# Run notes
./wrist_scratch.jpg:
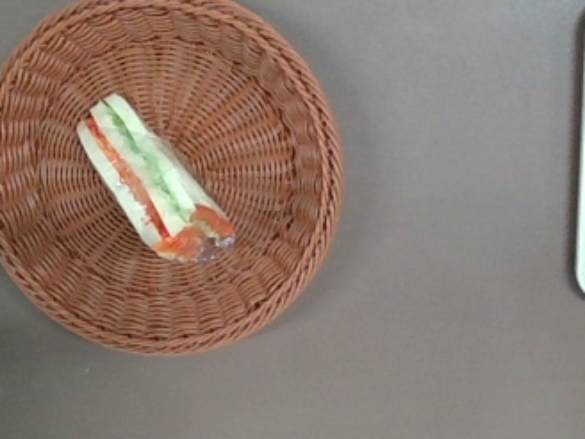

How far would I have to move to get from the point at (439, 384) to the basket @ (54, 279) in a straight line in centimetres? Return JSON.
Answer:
{"answer_cm": 35.2}
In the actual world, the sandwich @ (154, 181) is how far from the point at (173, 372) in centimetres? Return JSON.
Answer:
{"answer_cm": 19.7}
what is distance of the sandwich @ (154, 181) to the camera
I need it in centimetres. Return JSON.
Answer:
{"answer_cm": 52.0}
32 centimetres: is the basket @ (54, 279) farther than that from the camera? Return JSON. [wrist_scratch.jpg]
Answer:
{"answer": true}
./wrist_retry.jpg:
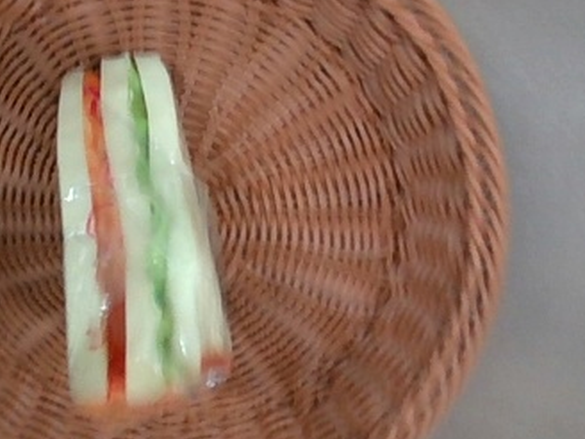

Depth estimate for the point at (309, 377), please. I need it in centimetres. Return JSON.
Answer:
{"answer_cm": 32.9}
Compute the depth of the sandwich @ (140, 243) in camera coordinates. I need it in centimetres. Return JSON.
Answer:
{"answer_cm": 25.7}
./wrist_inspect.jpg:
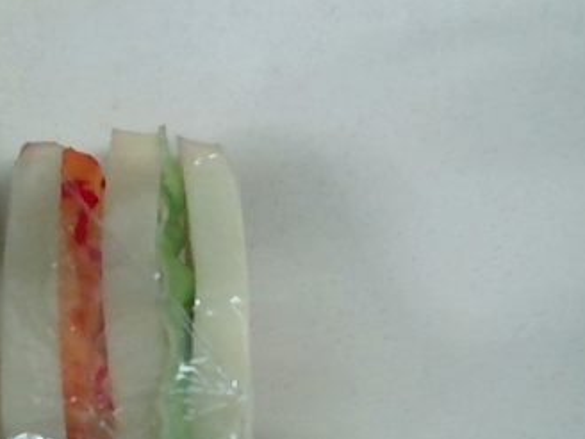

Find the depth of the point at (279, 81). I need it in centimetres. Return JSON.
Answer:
{"answer_cm": 19.5}
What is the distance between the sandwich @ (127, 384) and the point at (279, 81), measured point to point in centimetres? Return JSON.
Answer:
{"answer_cm": 10.5}
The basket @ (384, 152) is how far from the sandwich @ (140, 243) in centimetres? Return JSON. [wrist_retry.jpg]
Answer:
{"answer_cm": 12.4}
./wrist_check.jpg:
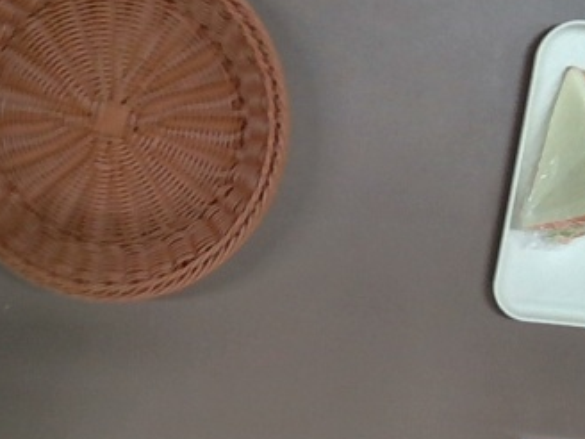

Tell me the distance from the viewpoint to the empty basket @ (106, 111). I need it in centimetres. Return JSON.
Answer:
{"answer_cm": 58.2}
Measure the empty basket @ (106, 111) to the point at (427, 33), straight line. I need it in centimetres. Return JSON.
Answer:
{"answer_cm": 28.2}
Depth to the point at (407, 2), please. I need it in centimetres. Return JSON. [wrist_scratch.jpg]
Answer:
{"answer_cm": 57.4}
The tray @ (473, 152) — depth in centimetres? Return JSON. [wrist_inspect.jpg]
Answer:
{"answer_cm": 20.6}
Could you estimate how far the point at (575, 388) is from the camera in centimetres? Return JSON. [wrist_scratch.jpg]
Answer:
{"answer_cm": 63.5}
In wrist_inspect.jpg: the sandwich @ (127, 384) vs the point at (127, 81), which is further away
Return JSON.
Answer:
{"answer": "point at (127, 81)"}
